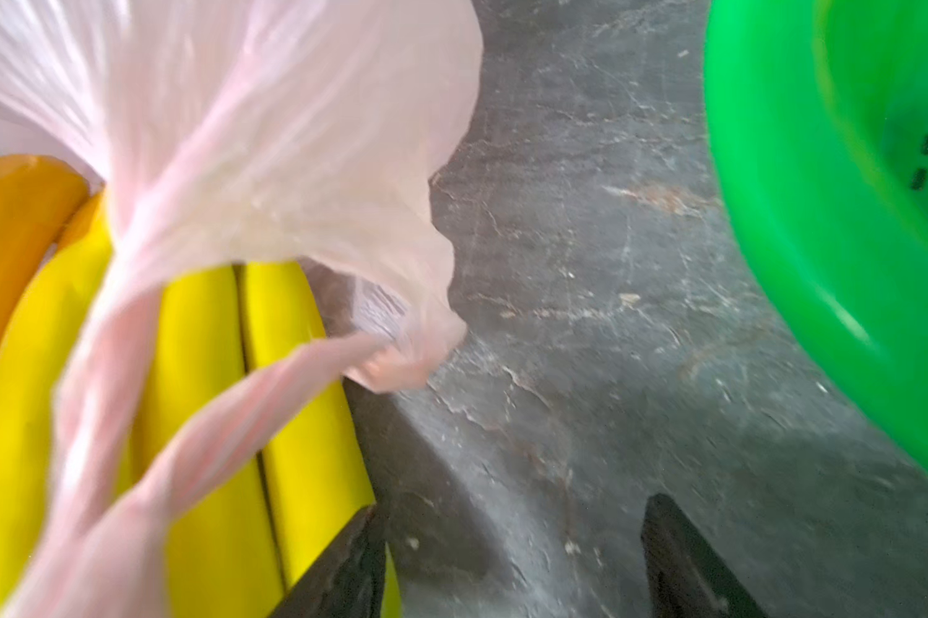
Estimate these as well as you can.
How far to go forward till I'm level with the green basket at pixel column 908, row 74?
(A) 3.6 inches
(B) 14.6 inches
(C) 7.2 inches
(D) 1.8 inches
(A) 3.6 inches
Relative to my fingertips, how far to the side is the green basket?
(A) 5.1 inches right
(B) 5.1 inches left
(A) 5.1 inches right
Looking at this frame, how far are the fingertips from the banana at pixel column 317, row 481?
(A) 1.2 inches
(B) 0.8 inches
(C) 2.9 inches
(D) 1.9 inches
(C) 2.9 inches
In the wrist camera's image, what's the vertical gap between the green basket and the gripper's pointing direction?
(A) 3.5 inches down
(B) 3.5 inches up
(B) 3.5 inches up
